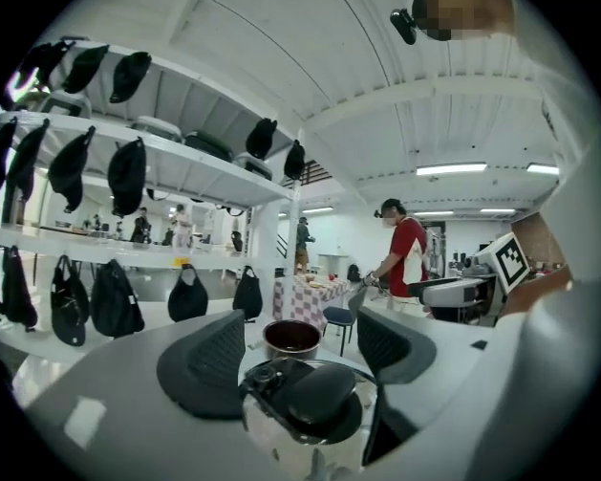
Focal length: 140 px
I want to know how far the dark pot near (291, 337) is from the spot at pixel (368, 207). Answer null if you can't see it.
about 14.7 feet

